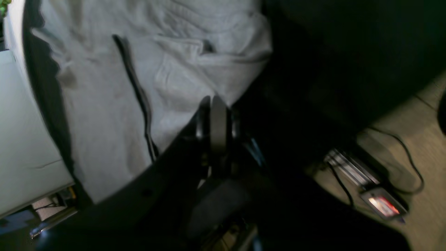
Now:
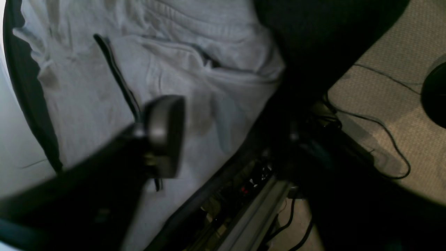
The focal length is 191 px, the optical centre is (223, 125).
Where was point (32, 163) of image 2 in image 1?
[47, 163]
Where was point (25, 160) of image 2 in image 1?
[40, 160]
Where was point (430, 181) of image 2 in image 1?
[445, 198]
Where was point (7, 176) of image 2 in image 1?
[22, 176]
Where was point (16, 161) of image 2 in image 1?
[32, 161]
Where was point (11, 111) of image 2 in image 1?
[28, 111]
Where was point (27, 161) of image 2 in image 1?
[41, 161]
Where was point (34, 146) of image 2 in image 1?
[49, 146]
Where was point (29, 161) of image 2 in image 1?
[44, 161]
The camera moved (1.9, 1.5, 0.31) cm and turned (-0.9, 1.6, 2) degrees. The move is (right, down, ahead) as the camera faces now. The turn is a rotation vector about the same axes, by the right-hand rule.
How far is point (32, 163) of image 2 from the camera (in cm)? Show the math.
In image 1: (47, 163)
Lens distortion: small
Corrected for the turn = (47, 163) rotated by (0.9, -1.6, -2) degrees = (39, 167)
Disparity in x = 39 - 32 = 7 px, too small to triangulate
Depth by eye ≈ 62.6 cm
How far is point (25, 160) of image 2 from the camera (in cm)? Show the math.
In image 1: (40, 160)
Lens distortion: small
Corrected for the turn = (40, 160) rotated by (0.9, -1.6, -2) degrees = (31, 164)
Disparity in x = 31 - 25 = 6 px, too small to triangulate
Depth by eye ≈ 61.8 cm
